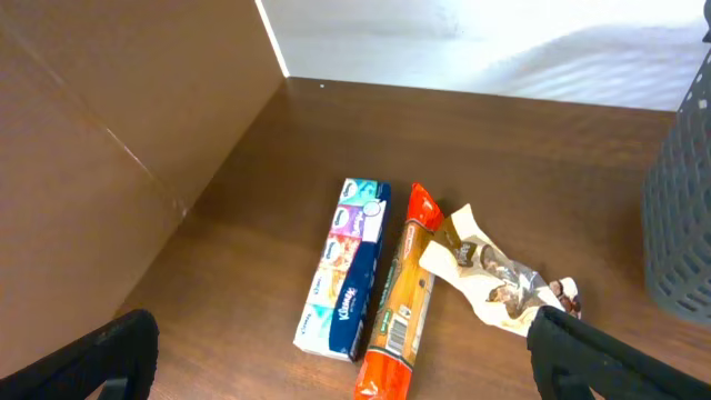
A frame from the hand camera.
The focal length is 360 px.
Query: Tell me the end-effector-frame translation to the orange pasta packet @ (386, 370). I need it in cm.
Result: 3.4 right, 27.9 down and 21.0 forward
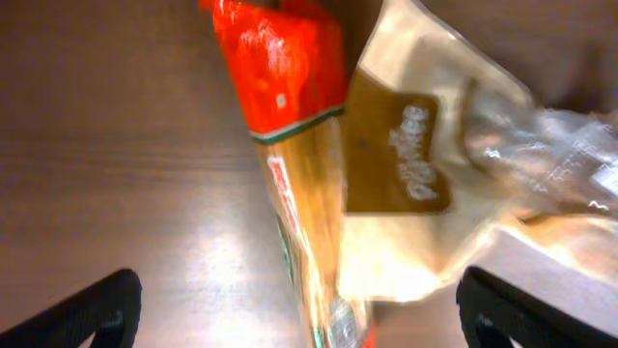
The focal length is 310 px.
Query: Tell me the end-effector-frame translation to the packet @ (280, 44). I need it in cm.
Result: 1.2 left, 6.2 up and 8.1 forward
